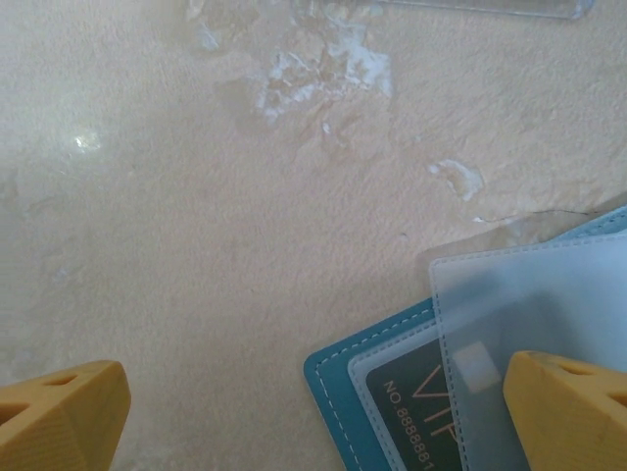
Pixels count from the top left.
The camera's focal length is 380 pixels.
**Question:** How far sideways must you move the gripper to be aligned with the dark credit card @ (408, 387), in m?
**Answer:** right: 0.025 m

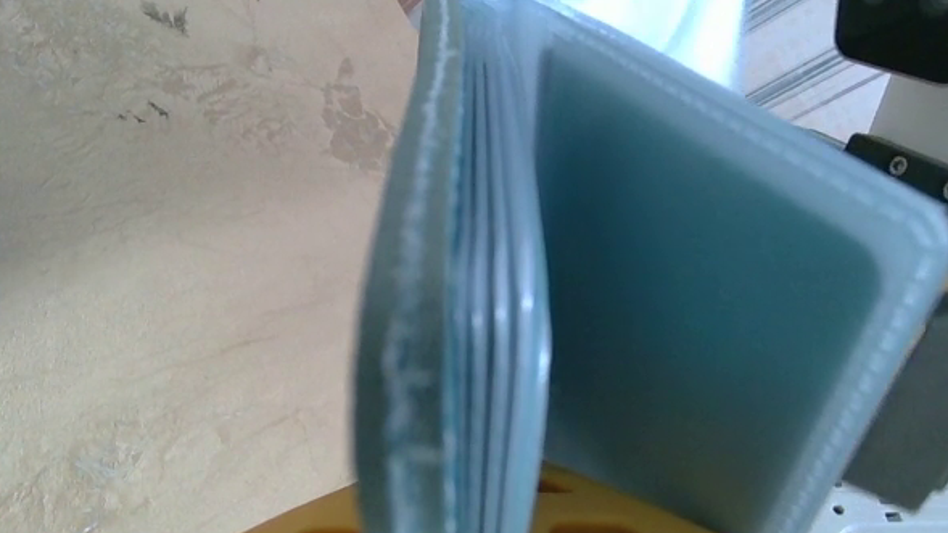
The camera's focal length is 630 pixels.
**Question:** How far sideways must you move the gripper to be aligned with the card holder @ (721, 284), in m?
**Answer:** right: 0.026 m

